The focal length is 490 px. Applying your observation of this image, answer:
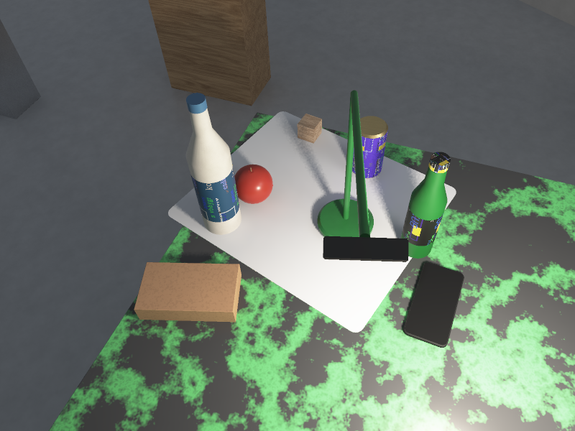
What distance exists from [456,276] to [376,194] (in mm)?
238

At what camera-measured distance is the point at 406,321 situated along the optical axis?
828 mm

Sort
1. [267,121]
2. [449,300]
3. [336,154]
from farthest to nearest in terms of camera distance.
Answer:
[267,121] → [336,154] → [449,300]

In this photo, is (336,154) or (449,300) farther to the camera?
(336,154)

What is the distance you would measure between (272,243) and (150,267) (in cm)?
23.0

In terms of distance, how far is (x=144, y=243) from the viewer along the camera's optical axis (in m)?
1.938

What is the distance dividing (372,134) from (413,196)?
0.616ft

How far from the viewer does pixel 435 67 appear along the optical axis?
259.7cm

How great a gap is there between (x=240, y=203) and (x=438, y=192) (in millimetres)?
408

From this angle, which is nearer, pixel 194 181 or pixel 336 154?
pixel 194 181

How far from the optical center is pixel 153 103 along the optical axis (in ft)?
8.174

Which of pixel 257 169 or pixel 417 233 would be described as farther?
pixel 257 169

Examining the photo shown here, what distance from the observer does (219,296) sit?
837 millimetres

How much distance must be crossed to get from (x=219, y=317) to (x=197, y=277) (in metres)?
0.082

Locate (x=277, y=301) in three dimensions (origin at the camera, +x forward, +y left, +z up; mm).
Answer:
(870, 19, -153)

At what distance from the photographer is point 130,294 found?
1.795 m

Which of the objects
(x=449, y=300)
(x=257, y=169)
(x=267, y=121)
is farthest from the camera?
(x=267, y=121)

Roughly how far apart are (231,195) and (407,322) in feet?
1.252

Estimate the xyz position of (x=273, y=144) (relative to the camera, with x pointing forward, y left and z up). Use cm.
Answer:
(112.1, 3.2, 16.2)

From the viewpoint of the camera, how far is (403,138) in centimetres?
226.3

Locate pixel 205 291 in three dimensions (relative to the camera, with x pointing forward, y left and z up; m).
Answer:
(0.844, 0.142, -0.131)

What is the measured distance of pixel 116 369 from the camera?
80.2 centimetres

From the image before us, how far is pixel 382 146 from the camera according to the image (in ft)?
3.208
